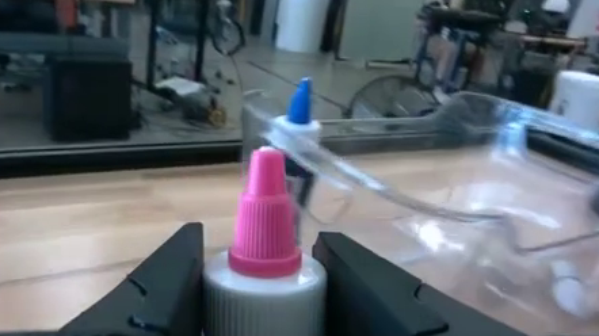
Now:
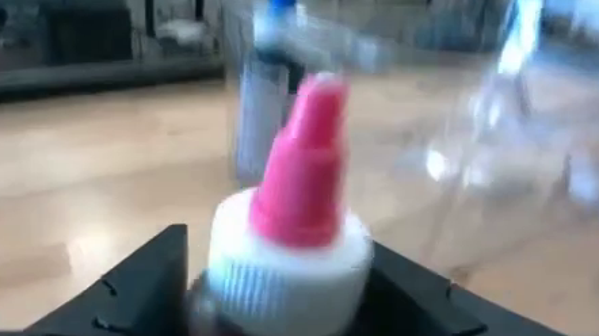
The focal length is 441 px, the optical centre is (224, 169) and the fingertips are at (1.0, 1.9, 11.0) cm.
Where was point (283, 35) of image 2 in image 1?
[298, 150]
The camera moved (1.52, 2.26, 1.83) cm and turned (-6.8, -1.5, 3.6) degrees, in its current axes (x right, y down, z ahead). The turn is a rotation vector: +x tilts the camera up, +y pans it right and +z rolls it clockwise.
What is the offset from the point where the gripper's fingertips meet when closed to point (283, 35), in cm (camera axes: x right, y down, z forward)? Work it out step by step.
In image 1: (298, 150)
Lens distortion: small
Without the rotation = (298, 150) rotated by (6.8, 1.5, -3.6) degrees = (308, 92)
Disparity in y = 92 - 35 = 57 px
Pixels from centre = 92 - 169 = -77 px
Depth = (focal length * move down - pixels from centre * move ahead) / disparity = (441 * 2.26 - (-77) * 1.83) / 57 = (996.66 - (-140.91)) / 57 = 1137.57 / 57 = 20.0 cm
Right of the camera = (x - centre x) * depth / focal length = (283 - 224) * 20.0 / 441 = 2.7 cm
Down from the camera = (y - centre y) * depth / focal length = (35 - 169) * 20.0 / 441 = -6.1 cm
From the fingertips = (right, down, depth) - fingertips = (2.7, -6.1, 20.0) - (1.0, 1.9, 11.0) = (1.7, -8.0, 9.0) cm
Between the fingers? no
